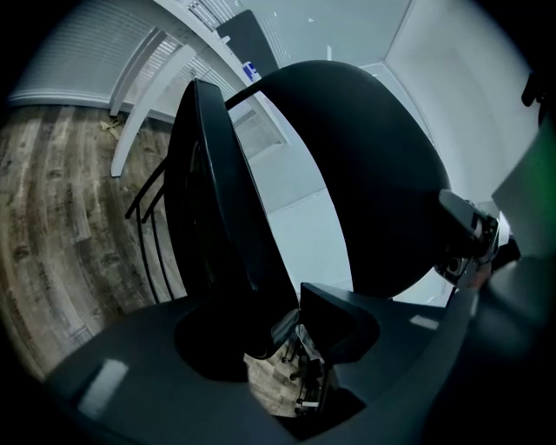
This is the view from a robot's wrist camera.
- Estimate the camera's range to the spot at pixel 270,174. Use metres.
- 1.364 metres
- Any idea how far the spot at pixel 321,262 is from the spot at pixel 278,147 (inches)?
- 54.4 inches
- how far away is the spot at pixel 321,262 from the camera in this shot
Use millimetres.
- 1494 millimetres
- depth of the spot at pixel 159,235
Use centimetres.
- 55.9 centimetres
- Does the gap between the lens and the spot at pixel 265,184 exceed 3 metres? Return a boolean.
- False
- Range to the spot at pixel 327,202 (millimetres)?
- 1299 millimetres
